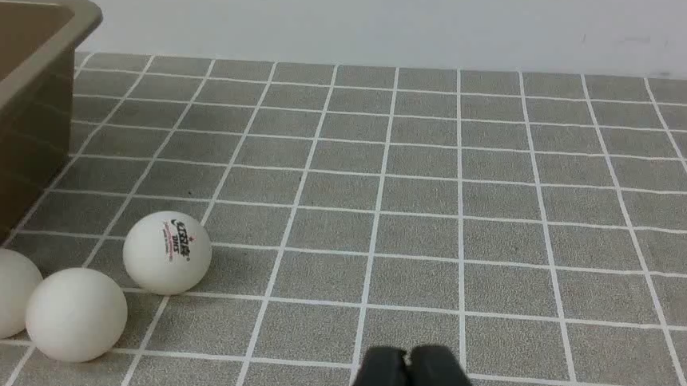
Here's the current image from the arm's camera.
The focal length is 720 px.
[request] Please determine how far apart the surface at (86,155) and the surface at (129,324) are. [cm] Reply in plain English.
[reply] My estimate is 16.2 cm.
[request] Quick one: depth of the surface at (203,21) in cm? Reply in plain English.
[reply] It's 56.5 cm away.
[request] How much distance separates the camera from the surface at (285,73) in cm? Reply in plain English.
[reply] 55.7 cm or so.
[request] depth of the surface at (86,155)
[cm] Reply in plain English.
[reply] Estimated at 46.7 cm.
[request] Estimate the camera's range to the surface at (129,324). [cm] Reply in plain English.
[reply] I'd estimate 34.3 cm.
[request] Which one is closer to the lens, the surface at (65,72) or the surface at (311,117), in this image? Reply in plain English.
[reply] The closer one is the surface at (65,72).
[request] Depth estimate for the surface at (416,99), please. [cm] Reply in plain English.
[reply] I'd say 52.1 cm.
